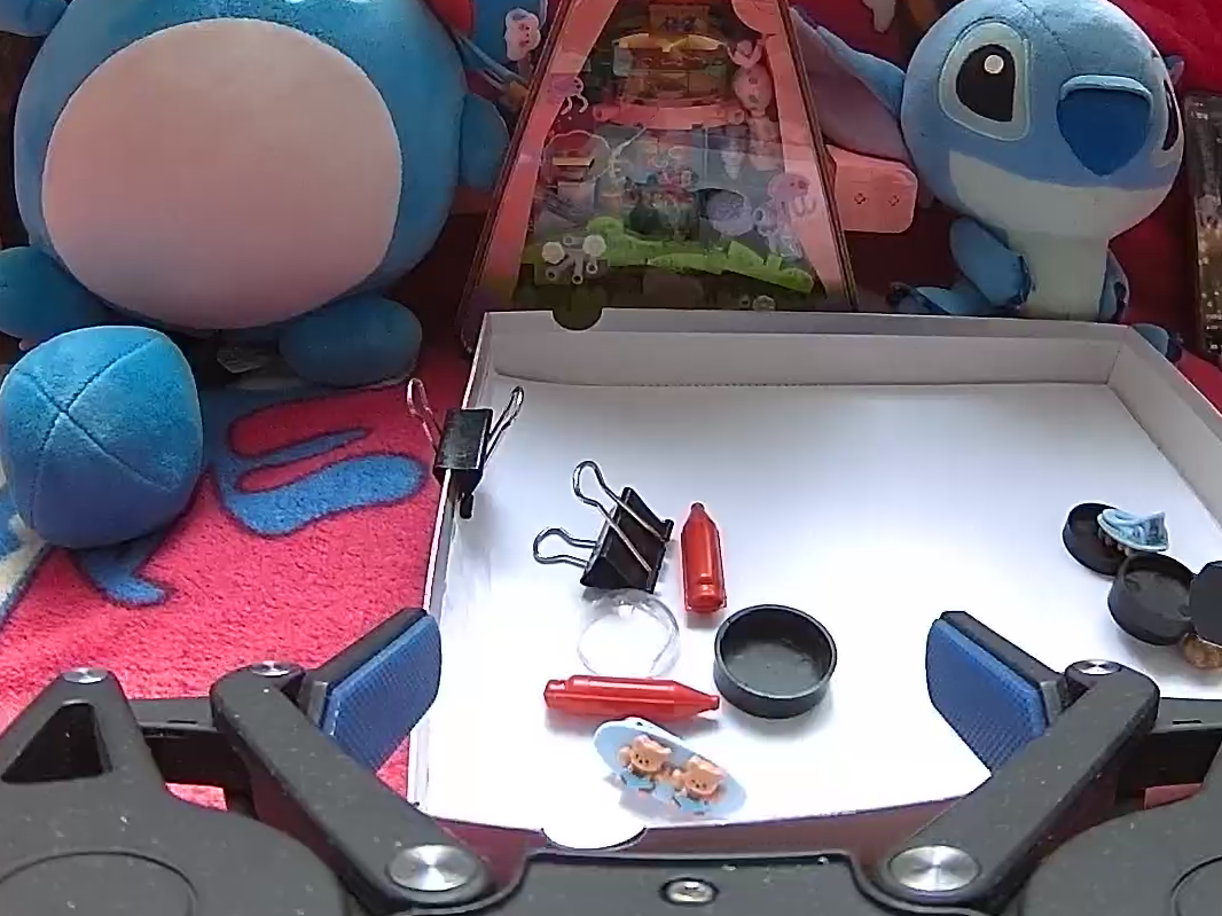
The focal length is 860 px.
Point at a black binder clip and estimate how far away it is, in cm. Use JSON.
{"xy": [620, 540], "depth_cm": 25.6}
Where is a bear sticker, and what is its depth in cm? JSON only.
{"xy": [678, 769], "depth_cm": 19.3}
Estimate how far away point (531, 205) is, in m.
0.352
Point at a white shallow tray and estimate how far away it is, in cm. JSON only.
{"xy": [809, 345], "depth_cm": 36.3}
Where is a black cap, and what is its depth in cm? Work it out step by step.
Pixel: (775, 660)
Opposite edges: (714, 662), (835, 662)
Span in pixels = 835 - 714 = 121 px
True span ≈ 3.4 cm
Distance = focal length · true span / span in pixels = 860 · 3.4 / 121 = 24.2 cm
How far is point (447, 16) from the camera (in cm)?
32.8
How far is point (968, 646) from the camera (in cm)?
12.7
